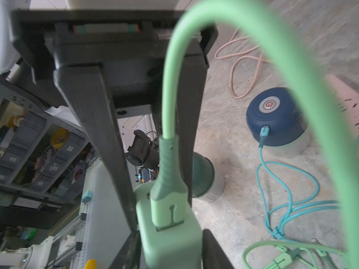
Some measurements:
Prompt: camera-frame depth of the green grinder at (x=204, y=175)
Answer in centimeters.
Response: Approx. 33.5 centimetres.

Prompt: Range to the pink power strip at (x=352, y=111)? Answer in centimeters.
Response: Approx. 28.3 centimetres.

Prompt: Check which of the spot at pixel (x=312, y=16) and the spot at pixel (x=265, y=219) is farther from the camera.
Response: The spot at pixel (x=312, y=16).

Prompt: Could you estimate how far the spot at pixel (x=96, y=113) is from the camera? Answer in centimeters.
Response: Approx. 7.5 centimetres.

